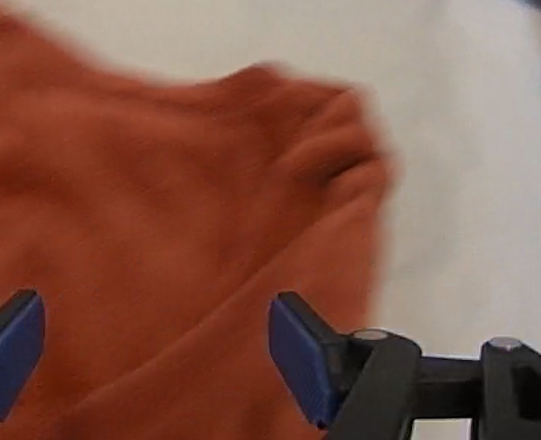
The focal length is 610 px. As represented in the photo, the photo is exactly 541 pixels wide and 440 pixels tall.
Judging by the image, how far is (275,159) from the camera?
1.019ft

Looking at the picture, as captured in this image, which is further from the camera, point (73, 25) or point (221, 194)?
point (73, 25)

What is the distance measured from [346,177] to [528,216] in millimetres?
143

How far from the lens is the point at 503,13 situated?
1.532ft

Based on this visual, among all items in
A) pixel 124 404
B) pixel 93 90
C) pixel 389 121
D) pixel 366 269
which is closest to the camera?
pixel 124 404

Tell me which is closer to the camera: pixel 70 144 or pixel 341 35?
pixel 70 144

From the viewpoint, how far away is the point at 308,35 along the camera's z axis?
40.2cm

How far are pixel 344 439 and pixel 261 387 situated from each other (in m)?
0.16

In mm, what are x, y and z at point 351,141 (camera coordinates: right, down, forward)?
(41, -38, 305)

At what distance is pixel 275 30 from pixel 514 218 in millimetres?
195

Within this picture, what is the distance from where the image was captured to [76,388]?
232 mm

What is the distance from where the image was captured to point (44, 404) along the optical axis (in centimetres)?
22.5

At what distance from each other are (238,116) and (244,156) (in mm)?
23

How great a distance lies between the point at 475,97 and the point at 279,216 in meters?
0.20

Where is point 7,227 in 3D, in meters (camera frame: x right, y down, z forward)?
(-0.118, 0.005, 0.261)

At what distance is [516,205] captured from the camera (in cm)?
36.2

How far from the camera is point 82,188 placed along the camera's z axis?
0.28 metres

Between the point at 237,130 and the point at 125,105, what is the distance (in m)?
0.06

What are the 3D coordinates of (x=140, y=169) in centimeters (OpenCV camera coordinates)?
(-6.2, -2.4, 29.3)

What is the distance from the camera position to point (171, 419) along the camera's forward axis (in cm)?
21.3

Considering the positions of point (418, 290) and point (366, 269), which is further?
point (418, 290)

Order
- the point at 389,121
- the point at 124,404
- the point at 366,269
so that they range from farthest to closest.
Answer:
the point at 389,121, the point at 366,269, the point at 124,404

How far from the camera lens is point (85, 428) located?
0.21 meters
